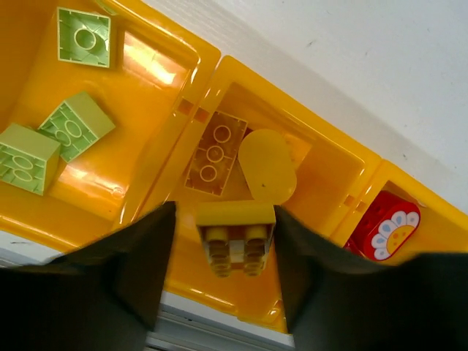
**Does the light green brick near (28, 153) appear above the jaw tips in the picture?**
Yep.

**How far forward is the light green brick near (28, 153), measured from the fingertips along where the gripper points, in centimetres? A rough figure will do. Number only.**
5

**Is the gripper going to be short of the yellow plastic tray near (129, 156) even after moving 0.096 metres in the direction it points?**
Nope.

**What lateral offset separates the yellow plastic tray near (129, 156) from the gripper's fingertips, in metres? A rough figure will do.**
0.08 to the left

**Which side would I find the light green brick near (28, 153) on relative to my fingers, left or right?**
left

